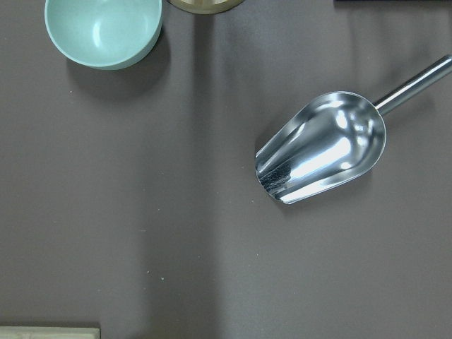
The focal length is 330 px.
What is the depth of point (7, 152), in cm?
41.9
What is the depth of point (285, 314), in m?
0.383
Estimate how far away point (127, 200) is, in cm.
40.5
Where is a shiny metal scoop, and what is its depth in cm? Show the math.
Position in the image: (320, 147)
Edges: (342, 91), (377, 161)
Size in the image = √((377 − 342)² + (161 − 91)²) = 78 px
Physical size ≈ 8.7 cm
Depth = focal length × physical size ÷ size in the image = 330 × 8.7 ÷ 78 = 36.8 cm
